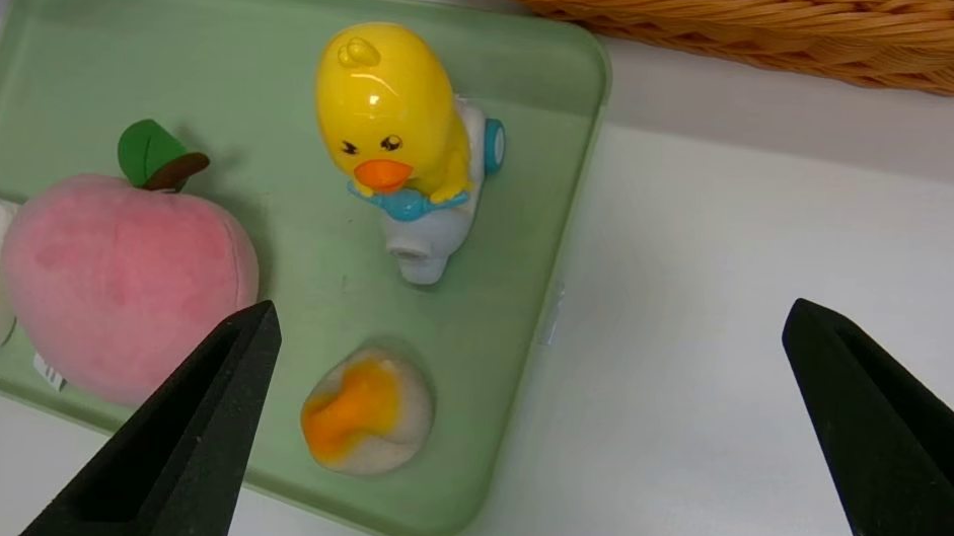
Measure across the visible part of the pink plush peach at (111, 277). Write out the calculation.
True size ≈ 10.4 cm
Edges: (34, 347), (200, 198)
Apparent size = √((200 − 34)² + (347 − 198)²) = 223 px
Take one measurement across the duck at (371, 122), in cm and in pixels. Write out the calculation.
True size ≈ 5.2 cm
Edges: (322, 138), (454, 96)
Apparent size = √((454 − 322)² + (138 − 96)²) = 139 px
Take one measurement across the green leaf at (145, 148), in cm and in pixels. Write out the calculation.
True size ≈ 2.7 cm
Edges: (129, 127), (160, 168)
Apparent size = √((160 − 129)² + (168 − 127)²) = 51 px
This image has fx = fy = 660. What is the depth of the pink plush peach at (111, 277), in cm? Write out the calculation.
Depth = focal length × true size ÷ apparent size = 660 × 10.4 ÷ 223 = 30.8 cm
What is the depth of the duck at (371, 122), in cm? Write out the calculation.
Depth = focal length × true size ÷ apparent size = 660 × 5.2 ÷ 139 = 24.7 cm
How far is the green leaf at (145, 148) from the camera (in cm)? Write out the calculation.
Depth = focal length × true size ÷ apparent size = 660 × 2.7 ÷ 51 = 34.9 cm
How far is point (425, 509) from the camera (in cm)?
32.0
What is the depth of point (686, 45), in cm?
32.1
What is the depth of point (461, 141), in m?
0.281
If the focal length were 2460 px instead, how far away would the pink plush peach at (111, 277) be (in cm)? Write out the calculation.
Depth = focal length × true size ÷ apparent size = 2460 × 10.4 ÷ 223 = 114.7 cm
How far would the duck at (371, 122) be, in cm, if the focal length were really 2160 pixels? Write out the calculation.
Depth = focal length × true size ÷ apparent size = 2160 × 5.2 ÷ 139 = 80.8 cm
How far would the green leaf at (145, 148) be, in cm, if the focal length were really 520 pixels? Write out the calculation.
Depth = focal length × true size ÷ apparent size = 520 × 2.7 ÷ 51 = 27.5 cm
